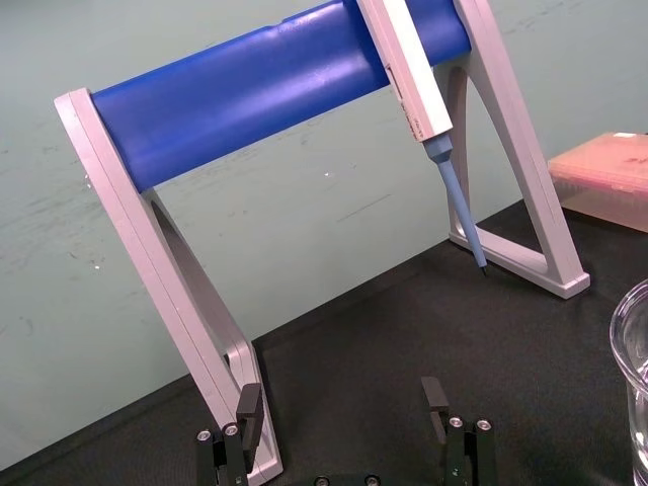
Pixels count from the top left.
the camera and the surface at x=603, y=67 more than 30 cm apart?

yes

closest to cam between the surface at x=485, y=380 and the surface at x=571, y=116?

the surface at x=485, y=380

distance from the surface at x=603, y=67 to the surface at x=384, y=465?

82.6 cm

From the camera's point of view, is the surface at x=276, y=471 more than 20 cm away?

yes

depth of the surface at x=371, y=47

27.0 cm

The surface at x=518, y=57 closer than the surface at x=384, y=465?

no

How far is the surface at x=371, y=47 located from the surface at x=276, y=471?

29.7 cm

